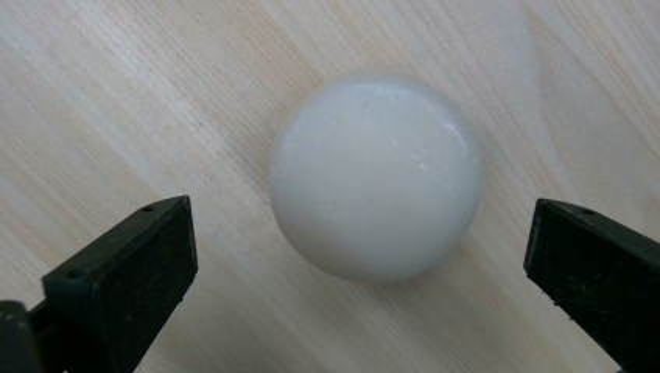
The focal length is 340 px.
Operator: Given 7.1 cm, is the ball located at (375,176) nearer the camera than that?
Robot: no
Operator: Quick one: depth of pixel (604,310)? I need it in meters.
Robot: The depth is 0.069 m.
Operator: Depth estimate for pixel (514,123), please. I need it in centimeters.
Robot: That's 12.8 cm.
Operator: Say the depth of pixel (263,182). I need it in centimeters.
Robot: Maybe 13.7 cm.
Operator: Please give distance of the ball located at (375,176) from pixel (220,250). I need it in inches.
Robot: Roughly 3.3 in in a straight line.
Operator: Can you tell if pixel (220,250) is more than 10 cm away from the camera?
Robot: yes
